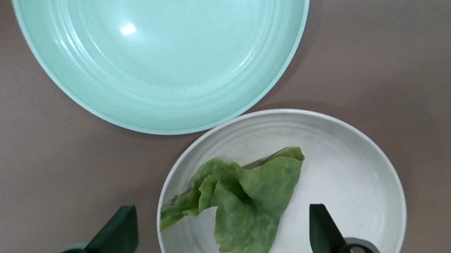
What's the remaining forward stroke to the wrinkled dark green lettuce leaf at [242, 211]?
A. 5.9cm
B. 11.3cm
A
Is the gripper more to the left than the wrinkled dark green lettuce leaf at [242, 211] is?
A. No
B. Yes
B
